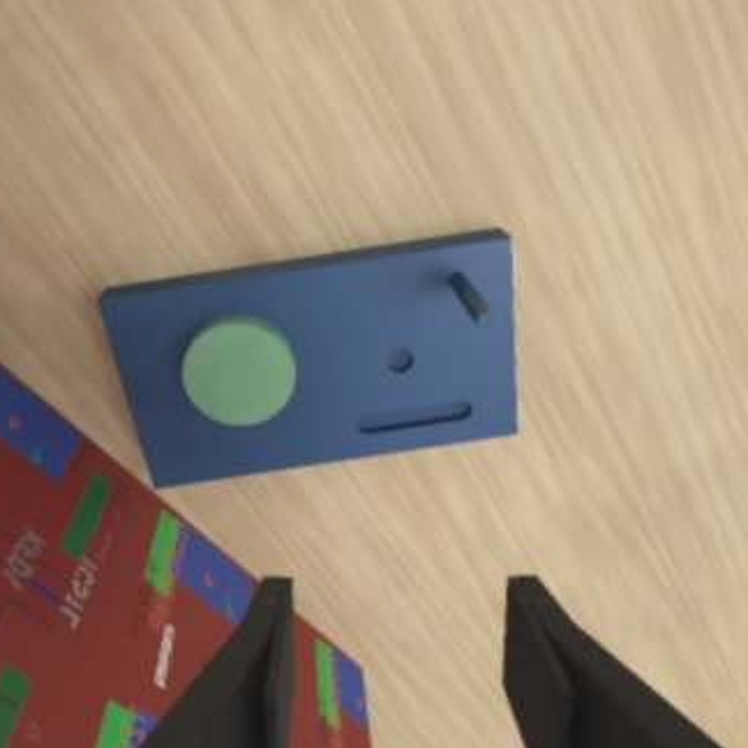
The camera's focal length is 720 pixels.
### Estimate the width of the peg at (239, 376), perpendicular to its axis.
1.2 in.

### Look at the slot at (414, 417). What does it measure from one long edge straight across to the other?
0.3 in.

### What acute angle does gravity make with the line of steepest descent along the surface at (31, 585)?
0 degrees.

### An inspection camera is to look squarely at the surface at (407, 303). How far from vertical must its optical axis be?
0 degrees.

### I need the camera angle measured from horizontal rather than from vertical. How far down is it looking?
65 degrees.

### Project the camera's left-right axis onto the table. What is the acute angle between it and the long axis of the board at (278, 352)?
7 degrees.

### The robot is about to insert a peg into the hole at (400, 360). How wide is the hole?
0.3 in.

